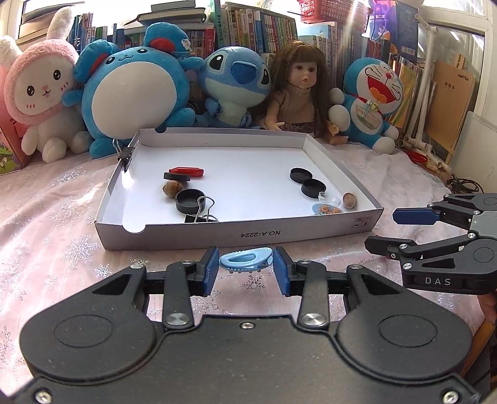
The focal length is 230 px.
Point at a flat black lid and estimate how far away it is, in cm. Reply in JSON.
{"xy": [176, 177], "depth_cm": 26.1}
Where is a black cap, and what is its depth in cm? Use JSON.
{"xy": [190, 200], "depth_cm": 25.1}
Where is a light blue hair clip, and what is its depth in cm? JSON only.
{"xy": [245, 260], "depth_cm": 15.4}
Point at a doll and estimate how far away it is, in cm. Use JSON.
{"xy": [299, 90], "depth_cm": 43.8}
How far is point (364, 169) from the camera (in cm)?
38.8
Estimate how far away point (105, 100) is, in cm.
29.3
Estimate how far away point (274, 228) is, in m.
0.205
